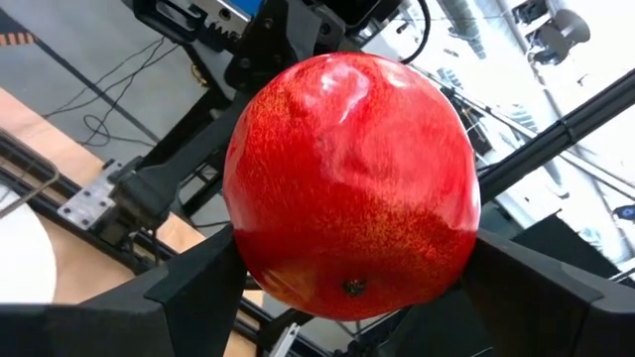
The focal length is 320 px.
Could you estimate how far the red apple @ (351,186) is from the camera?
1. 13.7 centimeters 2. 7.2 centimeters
2. 7.2 centimeters
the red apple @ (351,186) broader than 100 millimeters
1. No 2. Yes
1. No
